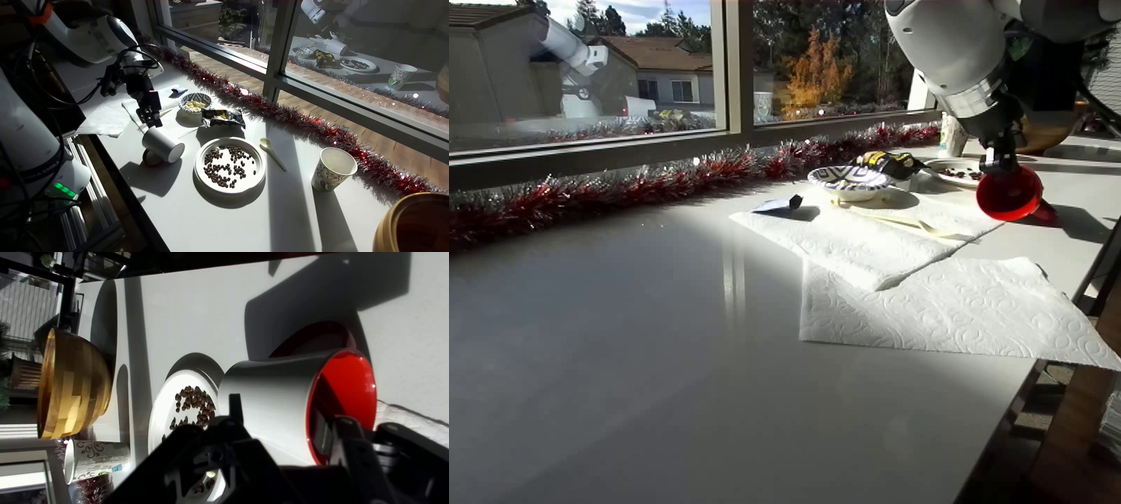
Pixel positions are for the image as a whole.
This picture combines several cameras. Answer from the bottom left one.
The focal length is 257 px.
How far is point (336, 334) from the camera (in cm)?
23.0
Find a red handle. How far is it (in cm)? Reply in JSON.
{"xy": [315, 339], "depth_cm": 24.5}
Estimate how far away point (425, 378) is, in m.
0.19
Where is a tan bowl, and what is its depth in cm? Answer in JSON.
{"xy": [76, 392], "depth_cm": 62.3}
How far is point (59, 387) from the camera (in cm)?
59.1
